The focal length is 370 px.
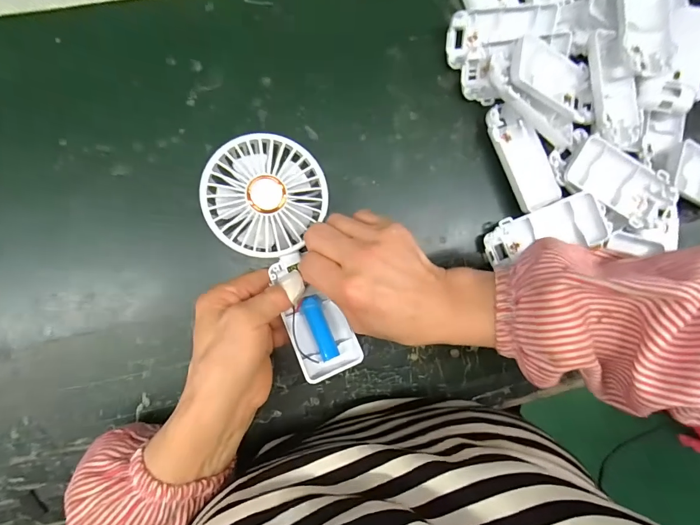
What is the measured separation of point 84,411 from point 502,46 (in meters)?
0.446

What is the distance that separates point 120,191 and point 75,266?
0.098 meters

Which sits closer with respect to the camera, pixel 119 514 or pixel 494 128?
pixel 119 514

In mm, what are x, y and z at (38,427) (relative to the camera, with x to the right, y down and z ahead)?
(-242, 129, 284)

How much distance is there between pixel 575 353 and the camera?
183 millimetres

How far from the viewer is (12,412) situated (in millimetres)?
281

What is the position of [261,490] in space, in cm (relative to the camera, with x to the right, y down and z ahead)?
(-5.1, 13.1, 21.0)

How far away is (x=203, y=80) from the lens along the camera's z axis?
29.4 cm

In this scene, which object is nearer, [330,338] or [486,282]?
[486,282]

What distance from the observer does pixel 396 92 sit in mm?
313

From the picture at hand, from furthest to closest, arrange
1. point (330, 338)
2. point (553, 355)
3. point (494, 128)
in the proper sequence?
point (494, 128) → point (330, 338) → point (553, 355)

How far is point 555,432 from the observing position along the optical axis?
0.430 meters

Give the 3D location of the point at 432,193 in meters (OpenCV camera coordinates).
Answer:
(0.072, -0.060, 0.319)

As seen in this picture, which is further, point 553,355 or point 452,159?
point 452,159

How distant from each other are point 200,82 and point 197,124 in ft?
0.110

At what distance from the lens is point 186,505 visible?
0.747 feet

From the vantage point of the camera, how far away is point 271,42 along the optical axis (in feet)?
0.981

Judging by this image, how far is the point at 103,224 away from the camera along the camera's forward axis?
1.404 ft

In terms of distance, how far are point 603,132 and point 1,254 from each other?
1.869ft

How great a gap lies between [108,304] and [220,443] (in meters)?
0.144

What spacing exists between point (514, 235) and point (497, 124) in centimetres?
9.6

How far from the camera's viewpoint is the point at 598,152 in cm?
30.7

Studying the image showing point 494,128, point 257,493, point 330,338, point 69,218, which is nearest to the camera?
point 257,493
